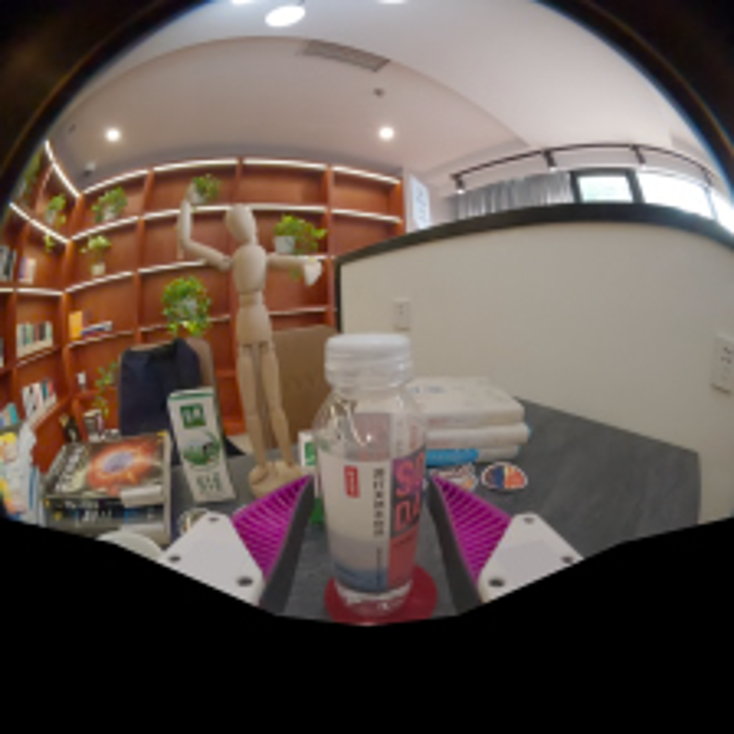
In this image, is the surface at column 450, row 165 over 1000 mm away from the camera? yes
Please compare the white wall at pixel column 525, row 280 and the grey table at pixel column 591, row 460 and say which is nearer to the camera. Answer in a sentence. From the camera's viewpoint, the closer of the white wall at pixel column 525, row 280 and the grey table at pixel column 591, row 460 is the grey table.
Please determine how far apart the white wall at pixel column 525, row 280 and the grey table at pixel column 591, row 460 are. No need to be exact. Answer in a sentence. From the white wall at pixel column 525, row 280 to the grey table at pixel column 591, row 460 it is 398 mm.
